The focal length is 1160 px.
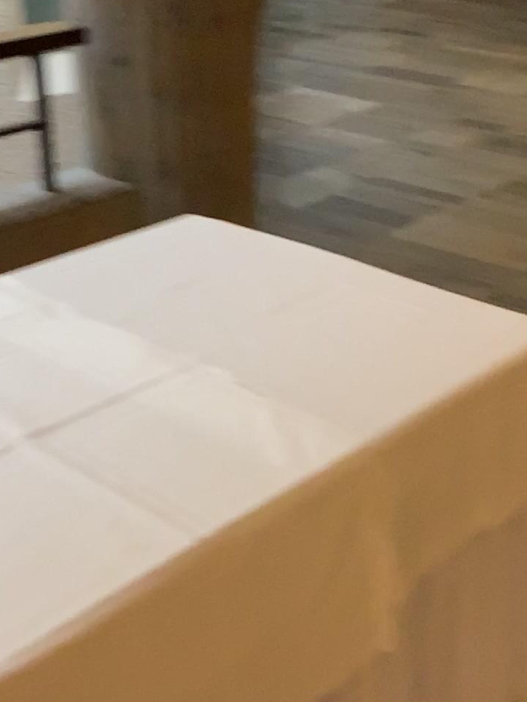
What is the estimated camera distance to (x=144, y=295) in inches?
76.5

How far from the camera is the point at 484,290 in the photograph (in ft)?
12.7

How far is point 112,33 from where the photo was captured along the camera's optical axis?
3.17 m

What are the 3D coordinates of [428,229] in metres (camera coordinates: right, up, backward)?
(0.62, 0.45, -4.34)

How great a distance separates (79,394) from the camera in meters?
1.63

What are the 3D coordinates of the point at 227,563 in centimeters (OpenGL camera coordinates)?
(-4, -26, -140)

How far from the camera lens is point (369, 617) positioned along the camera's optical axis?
1.65m

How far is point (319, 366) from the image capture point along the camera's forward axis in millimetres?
1705

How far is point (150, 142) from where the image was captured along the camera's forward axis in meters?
3.32

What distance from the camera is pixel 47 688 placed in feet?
3.94

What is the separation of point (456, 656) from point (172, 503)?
2.59 feet

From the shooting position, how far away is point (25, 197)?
329 cm

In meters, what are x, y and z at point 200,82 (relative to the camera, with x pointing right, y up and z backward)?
(-0.19, 0.78, -3.36)
